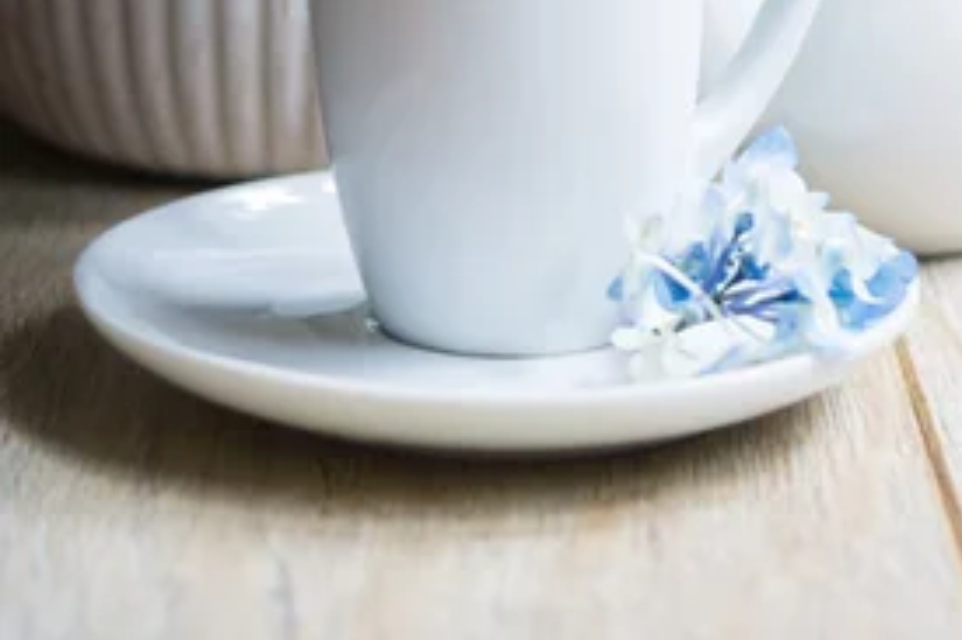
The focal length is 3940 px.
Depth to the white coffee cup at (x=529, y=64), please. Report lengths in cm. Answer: The camera sees the white coffee cup at (x=529, y=64) at a depth of 57.9 cm.
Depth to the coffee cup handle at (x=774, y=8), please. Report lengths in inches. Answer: The camera is separated from the coffee cup handle at (x=774, y=8) by 24.8 in.
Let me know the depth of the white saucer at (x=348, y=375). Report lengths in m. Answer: Looking through the camera, the white saucer at (x=348, y=375) is about 0.574 m away.
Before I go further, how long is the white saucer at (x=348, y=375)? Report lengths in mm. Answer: Measured along its longest side, the white saucer at (x=348, y=375) is about 115 mm.
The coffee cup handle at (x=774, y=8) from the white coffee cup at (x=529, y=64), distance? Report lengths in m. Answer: Going straight from the coffee cup handle at (x=774, y=8) to the white coffee cup at (x=529, y=64) covers 0.062 m.
